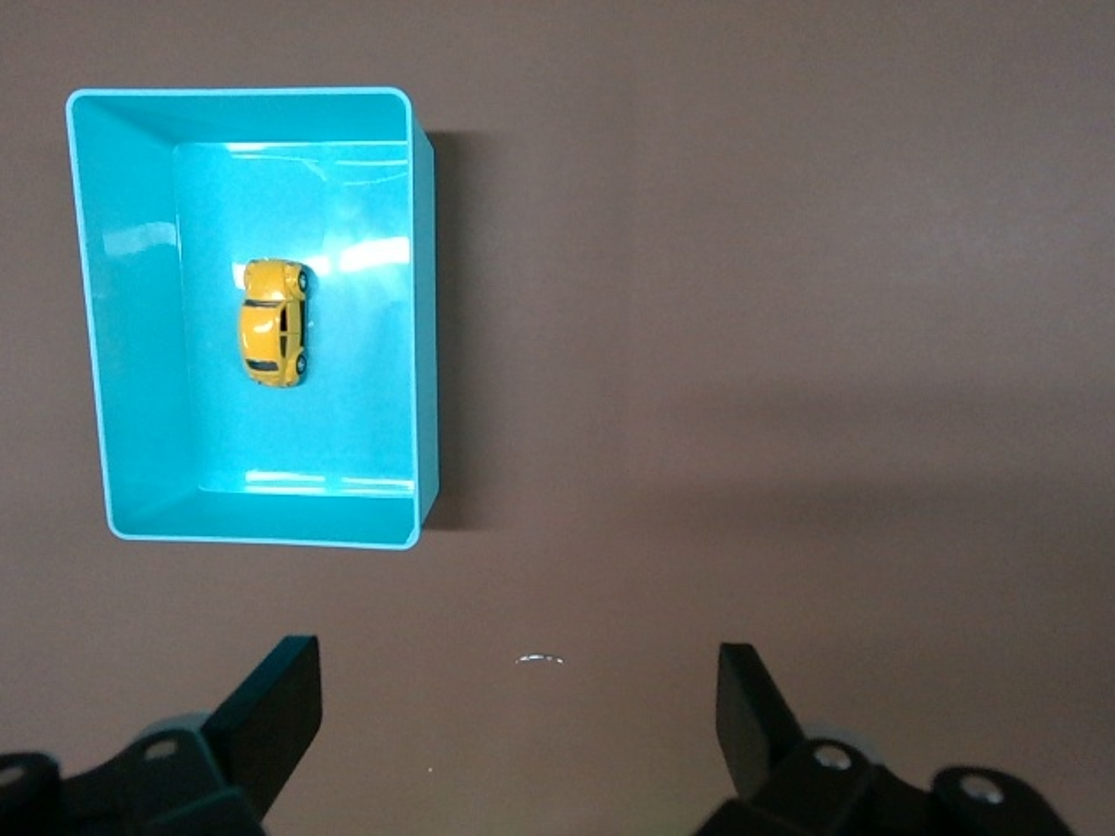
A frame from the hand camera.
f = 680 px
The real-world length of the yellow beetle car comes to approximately 10cm.
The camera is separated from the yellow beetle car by 54cm.
